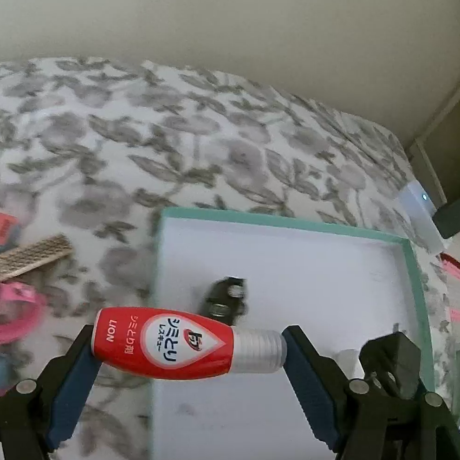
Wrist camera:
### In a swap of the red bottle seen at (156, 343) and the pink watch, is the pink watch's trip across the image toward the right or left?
Right

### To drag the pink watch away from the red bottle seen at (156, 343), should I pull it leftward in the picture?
Yes

